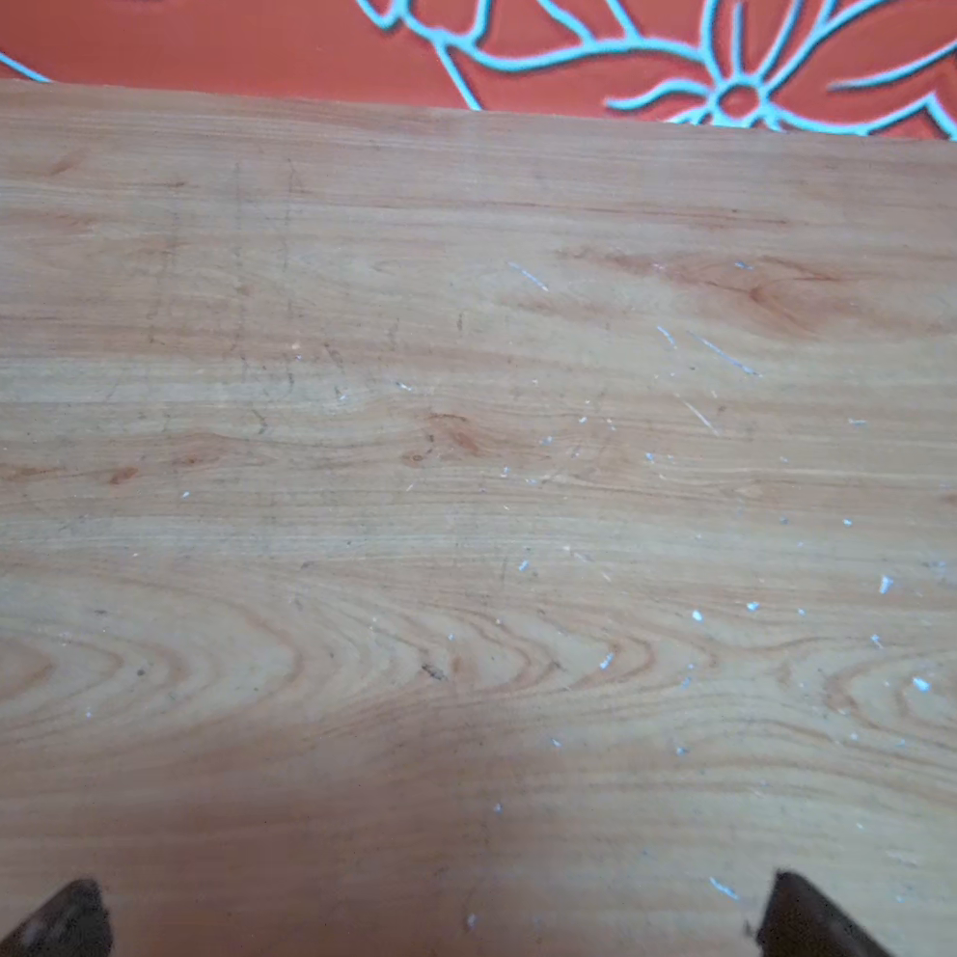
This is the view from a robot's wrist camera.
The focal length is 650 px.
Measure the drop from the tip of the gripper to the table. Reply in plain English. I'd estimate 62 millimeters.
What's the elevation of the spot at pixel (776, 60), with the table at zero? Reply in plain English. Its height is 21 millimeters.
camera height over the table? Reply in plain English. It's 168 millimeters up.
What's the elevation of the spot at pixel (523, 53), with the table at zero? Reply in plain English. Its height is 17 millimeters.
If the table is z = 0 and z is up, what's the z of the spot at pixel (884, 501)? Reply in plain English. It's 0 millimeters up.
